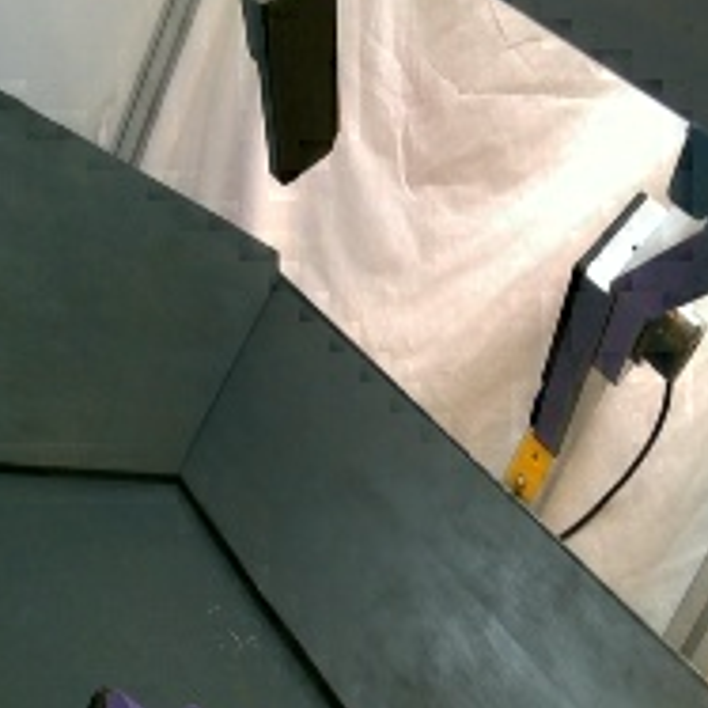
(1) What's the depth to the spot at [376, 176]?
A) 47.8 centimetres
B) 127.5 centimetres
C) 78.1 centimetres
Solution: C) 78.1 centimetres
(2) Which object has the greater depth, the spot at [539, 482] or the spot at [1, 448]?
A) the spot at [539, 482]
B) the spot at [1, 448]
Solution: A) the spot at [539, 482]
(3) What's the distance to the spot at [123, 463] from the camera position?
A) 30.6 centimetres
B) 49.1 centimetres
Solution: B) 49.1 centimetres
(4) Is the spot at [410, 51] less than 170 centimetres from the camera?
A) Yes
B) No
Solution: A) Yes
